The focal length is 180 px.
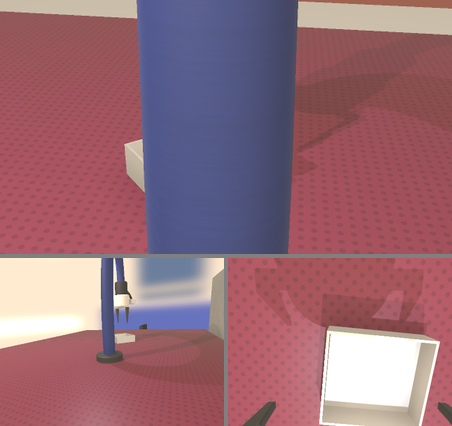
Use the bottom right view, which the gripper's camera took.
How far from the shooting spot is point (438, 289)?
0.190m

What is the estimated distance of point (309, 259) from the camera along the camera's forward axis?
0.184 meters

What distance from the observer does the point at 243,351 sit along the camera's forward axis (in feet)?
0.680

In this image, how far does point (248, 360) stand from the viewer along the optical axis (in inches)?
8.25

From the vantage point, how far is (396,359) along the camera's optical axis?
8.11 inches

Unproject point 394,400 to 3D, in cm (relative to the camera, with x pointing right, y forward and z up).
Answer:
(6.7, 21.8, -7.2)

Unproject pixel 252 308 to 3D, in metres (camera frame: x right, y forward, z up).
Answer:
(-0.096, 0.196, 0.037)

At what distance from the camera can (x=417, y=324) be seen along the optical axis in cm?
19.9

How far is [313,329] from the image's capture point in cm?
20.1

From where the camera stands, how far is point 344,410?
215 millimetres

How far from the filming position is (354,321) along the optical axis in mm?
199

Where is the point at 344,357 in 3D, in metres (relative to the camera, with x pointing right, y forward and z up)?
(0.006, 0.205, -0.018)
